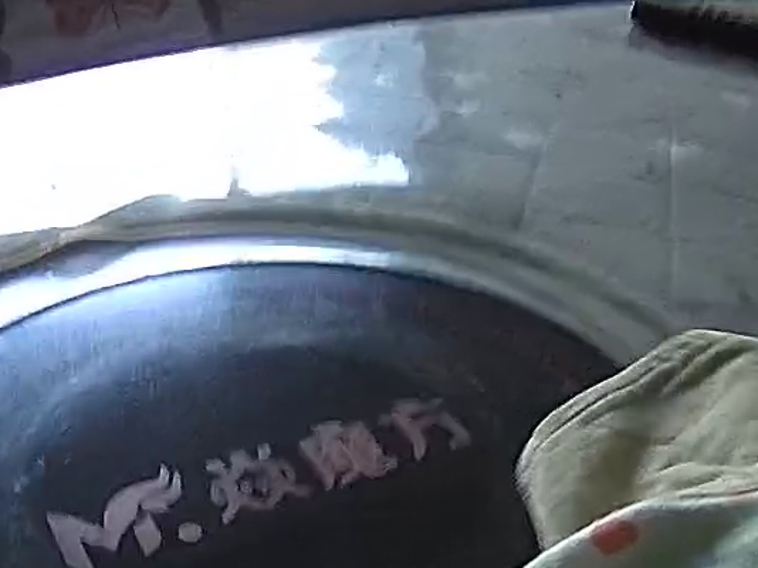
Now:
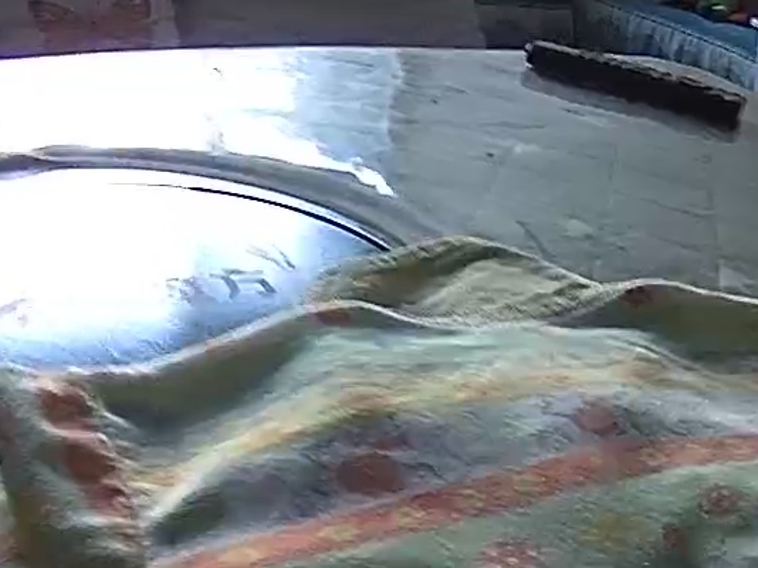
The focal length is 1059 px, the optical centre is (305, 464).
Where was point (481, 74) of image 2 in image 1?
[589, 45]
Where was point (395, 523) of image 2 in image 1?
out of view
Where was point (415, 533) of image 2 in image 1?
out of view
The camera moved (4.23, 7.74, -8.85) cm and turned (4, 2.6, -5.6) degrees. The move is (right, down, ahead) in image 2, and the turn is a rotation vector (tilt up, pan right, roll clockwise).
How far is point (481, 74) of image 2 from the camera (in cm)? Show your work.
In image 1: (589, 45)
Lens distortion: too large to triangulate
Estimated depth ~ 67.3 cm
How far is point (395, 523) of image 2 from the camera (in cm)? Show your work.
In image 1: out of view, so can't triangulate
Estimated depth ~ 22.6 cm
